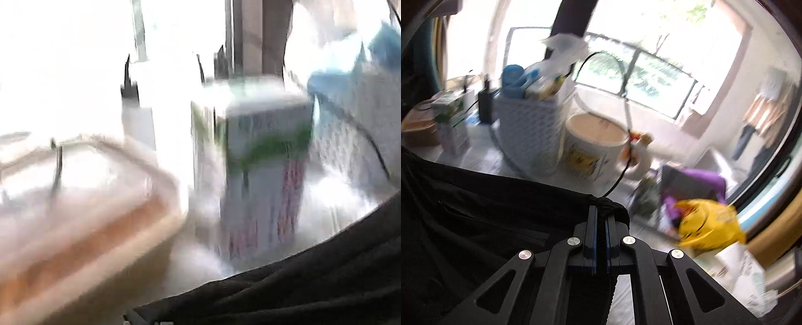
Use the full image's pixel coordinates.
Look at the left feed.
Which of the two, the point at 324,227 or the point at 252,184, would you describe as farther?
the point at 324,227

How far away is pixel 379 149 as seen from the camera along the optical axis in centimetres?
29.7

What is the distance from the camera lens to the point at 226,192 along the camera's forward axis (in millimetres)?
202

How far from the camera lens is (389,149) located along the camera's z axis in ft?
1.00

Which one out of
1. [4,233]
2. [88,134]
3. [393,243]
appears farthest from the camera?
[88,134]

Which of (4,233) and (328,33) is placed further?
(328,33)

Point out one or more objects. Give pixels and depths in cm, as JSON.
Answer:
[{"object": "green-and-white carton", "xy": [257, 167], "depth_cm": 20.5}, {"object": "tan lidded container", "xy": [39, 234], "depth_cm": 16.0}]

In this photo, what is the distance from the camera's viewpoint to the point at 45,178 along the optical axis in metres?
0.20

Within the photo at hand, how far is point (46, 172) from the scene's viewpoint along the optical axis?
0.20 meters

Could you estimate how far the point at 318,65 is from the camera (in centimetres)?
27.9

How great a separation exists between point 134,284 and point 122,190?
0.197 feet

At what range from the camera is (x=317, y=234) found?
0.26 meters

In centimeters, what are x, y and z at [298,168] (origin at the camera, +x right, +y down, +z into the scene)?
(6.6, 0.2, 22.4)

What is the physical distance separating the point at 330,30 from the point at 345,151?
0.12 meters

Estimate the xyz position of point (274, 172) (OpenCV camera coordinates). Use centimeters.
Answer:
(4.8, 0.5, 21.4)

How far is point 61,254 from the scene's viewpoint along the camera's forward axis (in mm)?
154

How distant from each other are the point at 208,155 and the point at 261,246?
0.285 feet

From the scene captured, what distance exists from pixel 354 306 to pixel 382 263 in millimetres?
38
